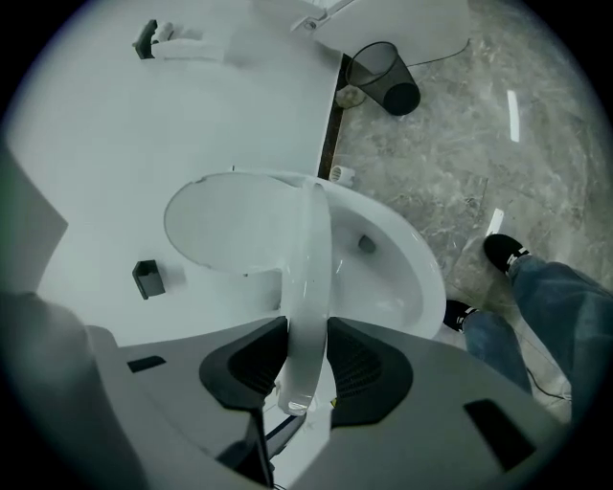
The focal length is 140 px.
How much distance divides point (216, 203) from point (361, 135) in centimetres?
78.7

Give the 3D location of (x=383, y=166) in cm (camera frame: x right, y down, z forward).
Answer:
(35.4, -39.0, 58.5)

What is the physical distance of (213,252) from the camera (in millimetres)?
441

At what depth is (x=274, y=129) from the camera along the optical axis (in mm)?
587

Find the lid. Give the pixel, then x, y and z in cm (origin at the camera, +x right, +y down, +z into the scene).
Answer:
[221, 225], at (-28.0, -7.3, 41.9)

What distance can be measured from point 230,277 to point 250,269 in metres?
0.420

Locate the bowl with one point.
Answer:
(407,278)

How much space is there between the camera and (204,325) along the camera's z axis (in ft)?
2.835

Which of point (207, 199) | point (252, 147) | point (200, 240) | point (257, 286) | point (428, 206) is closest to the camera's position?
point (207, 199)

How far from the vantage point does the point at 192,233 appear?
15.18 inches

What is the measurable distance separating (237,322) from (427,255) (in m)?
1.293

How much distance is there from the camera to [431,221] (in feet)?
1.501

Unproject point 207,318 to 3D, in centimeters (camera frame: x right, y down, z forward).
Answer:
(-73.2, 50.7, 85.4)

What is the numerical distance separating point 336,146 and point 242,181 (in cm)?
71.1

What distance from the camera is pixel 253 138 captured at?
56.1 cm

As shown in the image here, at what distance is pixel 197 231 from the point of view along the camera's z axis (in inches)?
15.46

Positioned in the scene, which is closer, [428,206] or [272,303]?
[428,206]

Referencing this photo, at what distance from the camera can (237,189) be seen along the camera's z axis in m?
0.385

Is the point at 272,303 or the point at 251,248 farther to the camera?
the point at 272,303
